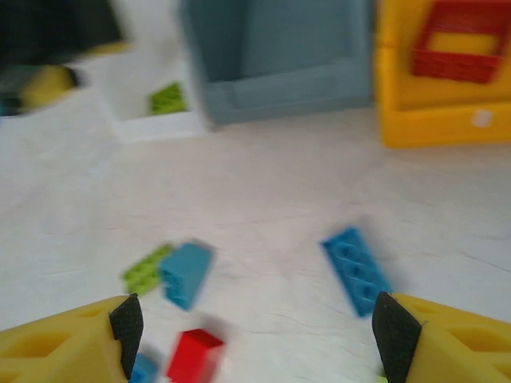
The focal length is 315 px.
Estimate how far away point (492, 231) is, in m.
0.227
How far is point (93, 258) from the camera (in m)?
0.374
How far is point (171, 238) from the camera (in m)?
0.337
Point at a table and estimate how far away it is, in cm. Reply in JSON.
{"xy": [280, 183], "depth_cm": 30.5}
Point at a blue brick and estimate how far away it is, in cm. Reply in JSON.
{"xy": [356, 270], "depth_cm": 23.7}
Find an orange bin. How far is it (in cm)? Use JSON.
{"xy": [423, 120], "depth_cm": 22.6}
